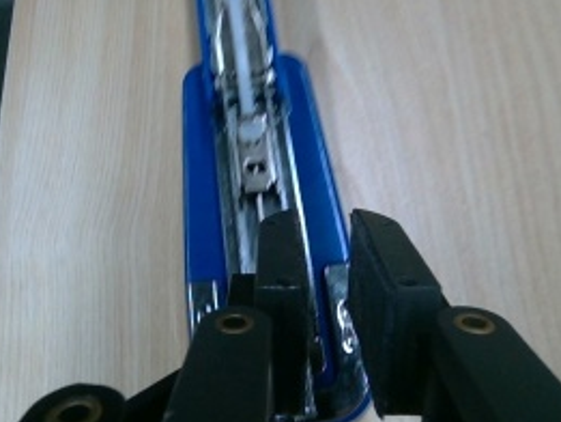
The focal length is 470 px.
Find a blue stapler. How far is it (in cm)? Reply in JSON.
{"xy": [259, 177], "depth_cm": 14.2}
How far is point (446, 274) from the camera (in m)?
0.16
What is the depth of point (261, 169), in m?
0.15
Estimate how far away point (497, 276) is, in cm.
16.3
